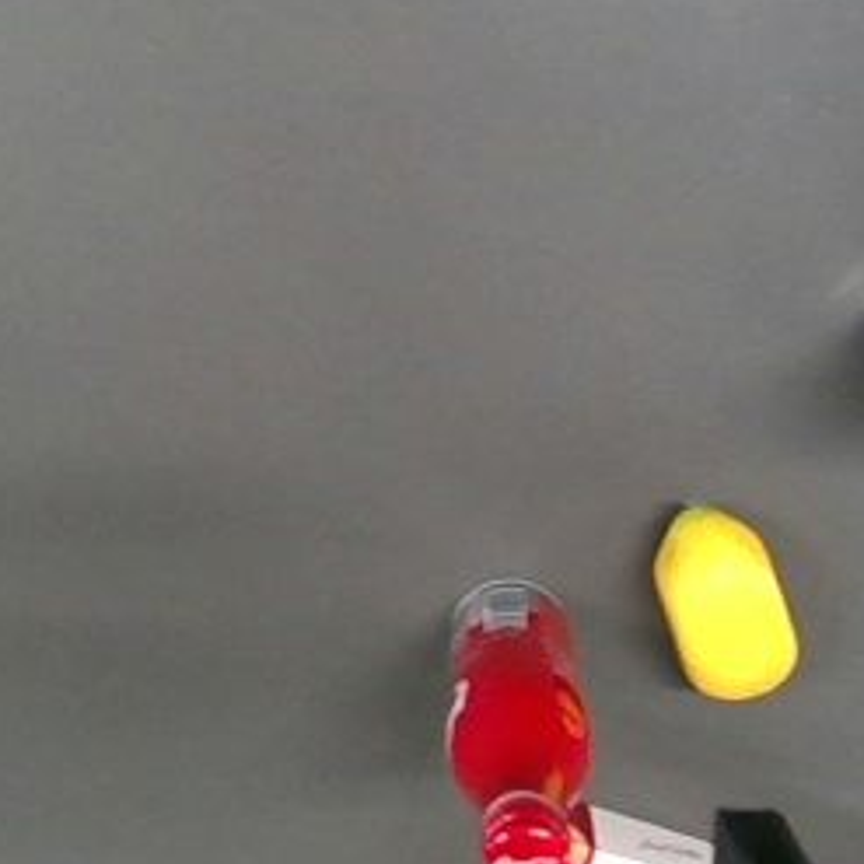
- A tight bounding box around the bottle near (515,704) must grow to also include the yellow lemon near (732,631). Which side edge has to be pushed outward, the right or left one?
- right
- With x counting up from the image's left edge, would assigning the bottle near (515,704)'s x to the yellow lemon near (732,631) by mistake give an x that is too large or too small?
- too small
